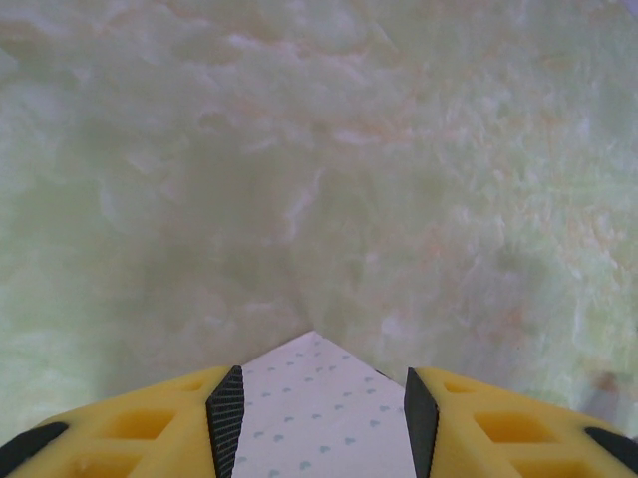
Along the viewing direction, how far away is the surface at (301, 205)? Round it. roughly 20 cm
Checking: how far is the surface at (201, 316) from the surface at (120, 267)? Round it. roughly 4 cm
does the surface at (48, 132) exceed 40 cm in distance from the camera nope
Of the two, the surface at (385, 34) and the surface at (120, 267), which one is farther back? the surface at (385, 34)
